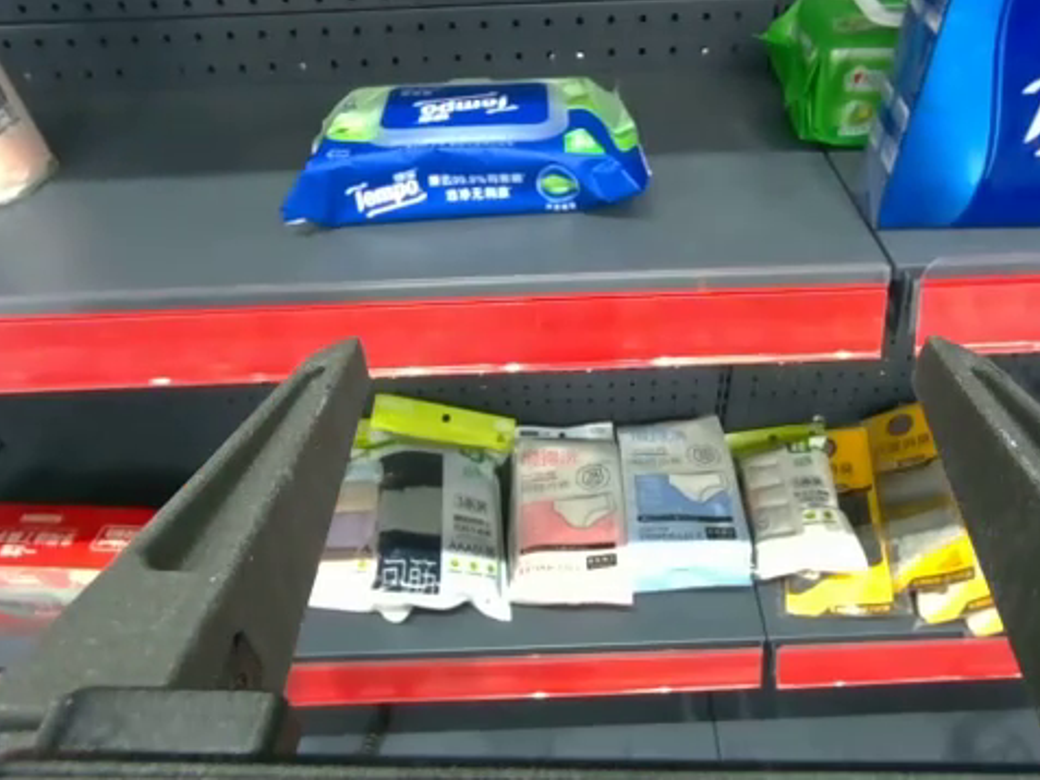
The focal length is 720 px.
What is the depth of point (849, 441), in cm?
82.1
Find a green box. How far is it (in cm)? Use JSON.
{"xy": [833, 35], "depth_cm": 43.4}
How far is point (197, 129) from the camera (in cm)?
52.6
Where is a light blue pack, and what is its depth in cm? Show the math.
Pixel: (456, 149)
Endpoints: (311, 159), (637, 138)
Apparent size = sqrt((637 - 311)^2 + (159 - 138)^2) = 327 px
Real size ≈ 18.1 cm
Depth = focal length * real size / apparent size = 720 * 18.1 / 327 = 39.9 cm
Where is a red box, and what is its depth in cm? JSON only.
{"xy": [1, 561], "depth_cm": 61.8}
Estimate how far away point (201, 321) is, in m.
0.358
